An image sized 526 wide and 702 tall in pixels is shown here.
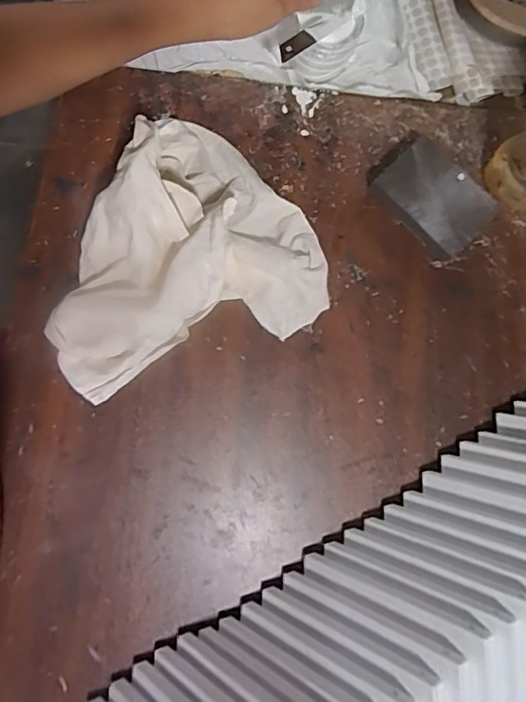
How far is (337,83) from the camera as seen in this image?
495 millimetres

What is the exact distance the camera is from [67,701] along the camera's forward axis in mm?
494

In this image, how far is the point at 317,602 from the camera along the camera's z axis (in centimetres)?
47.6

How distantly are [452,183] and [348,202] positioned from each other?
0.311 feet

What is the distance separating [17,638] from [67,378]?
0.689ft

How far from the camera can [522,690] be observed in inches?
16.29

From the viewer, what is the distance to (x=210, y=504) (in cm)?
49.1

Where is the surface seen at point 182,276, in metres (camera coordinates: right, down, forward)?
(-0.067, -0.065, 0.410)

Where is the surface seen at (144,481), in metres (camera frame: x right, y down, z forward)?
(-0.107, 0.100, 0.484)

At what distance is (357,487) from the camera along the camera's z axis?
0.503 metres

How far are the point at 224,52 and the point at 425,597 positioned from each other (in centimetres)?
50.2

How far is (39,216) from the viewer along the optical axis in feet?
1.517

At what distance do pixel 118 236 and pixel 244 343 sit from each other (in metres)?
0.151

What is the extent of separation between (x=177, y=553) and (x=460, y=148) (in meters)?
0.457

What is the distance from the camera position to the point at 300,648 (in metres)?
0.459

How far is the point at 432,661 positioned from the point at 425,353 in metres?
0.214

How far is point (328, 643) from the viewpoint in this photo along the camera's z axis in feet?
1.486

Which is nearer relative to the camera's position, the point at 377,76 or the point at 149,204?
the point at 149,204

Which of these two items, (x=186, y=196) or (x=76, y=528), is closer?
(x=186, y=196)

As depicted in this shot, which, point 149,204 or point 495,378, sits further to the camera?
point 495,378

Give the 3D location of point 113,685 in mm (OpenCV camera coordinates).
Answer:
(-127, 251, 495)
